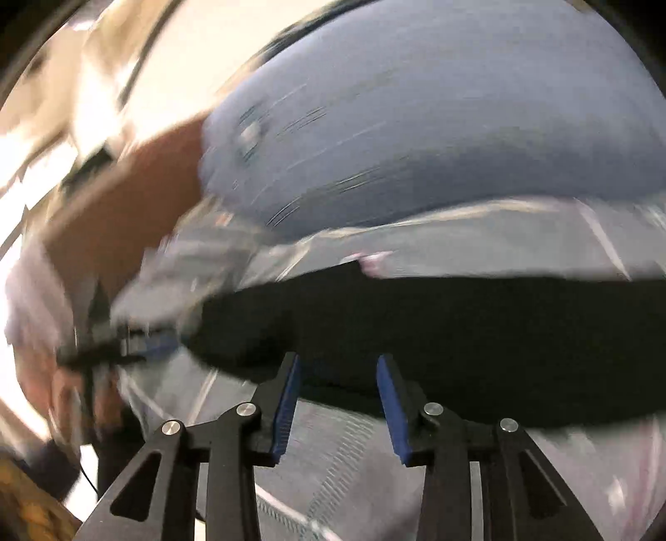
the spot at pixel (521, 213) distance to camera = 0.264 metres
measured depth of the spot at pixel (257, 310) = 0.324 metres
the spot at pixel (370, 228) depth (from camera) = 0.438 metres
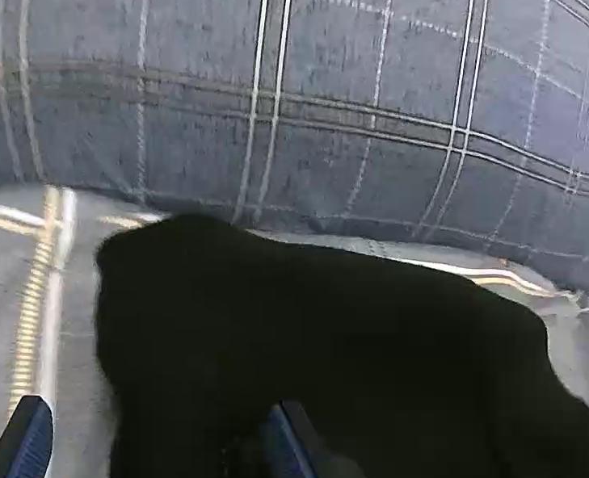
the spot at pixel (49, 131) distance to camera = 0.282 metres
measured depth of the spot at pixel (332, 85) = 0.326 metres
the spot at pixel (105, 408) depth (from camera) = 0.191 metres
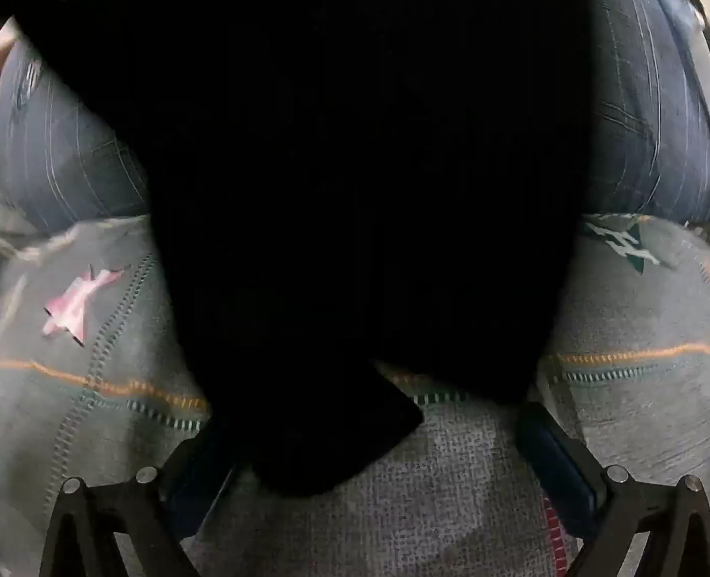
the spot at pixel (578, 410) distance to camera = 0.105 metres
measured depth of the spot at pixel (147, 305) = 0.172 metres
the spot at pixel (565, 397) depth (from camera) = 0.111 metres
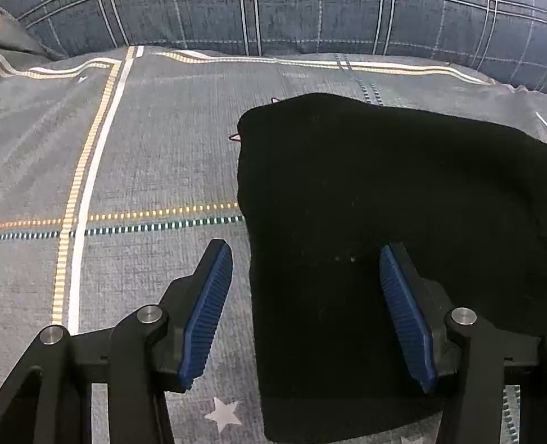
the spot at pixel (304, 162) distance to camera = 0.157 metres
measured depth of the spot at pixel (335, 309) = 0.127 metres
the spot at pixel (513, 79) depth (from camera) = 0.396 metres
